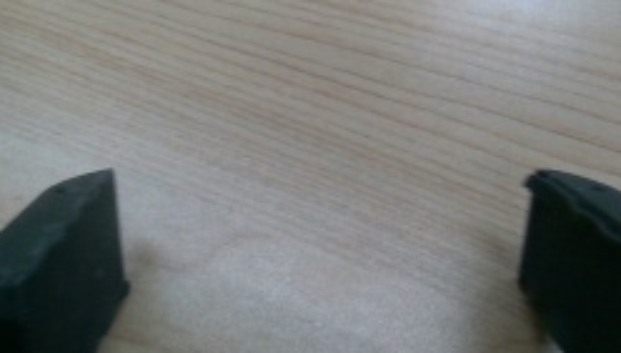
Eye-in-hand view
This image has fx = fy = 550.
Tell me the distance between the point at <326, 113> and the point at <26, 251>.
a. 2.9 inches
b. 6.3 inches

a

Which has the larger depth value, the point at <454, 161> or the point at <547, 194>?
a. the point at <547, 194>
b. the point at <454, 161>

b

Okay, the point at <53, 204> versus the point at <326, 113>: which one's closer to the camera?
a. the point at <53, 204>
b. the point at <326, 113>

a

